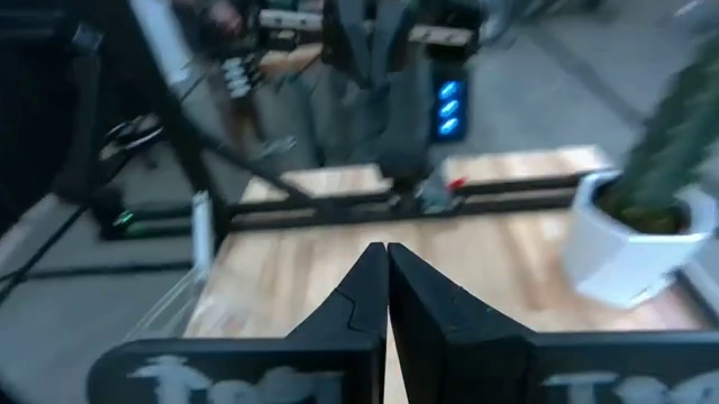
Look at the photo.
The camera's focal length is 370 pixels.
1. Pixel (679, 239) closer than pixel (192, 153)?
yes
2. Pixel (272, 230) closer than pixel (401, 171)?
no
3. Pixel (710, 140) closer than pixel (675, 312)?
yes
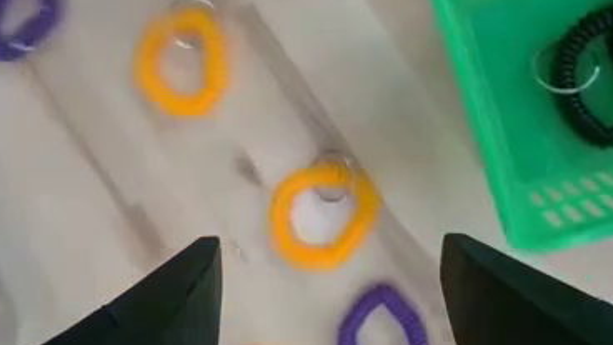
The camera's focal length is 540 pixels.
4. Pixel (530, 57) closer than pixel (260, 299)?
yes
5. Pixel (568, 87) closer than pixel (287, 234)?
yes
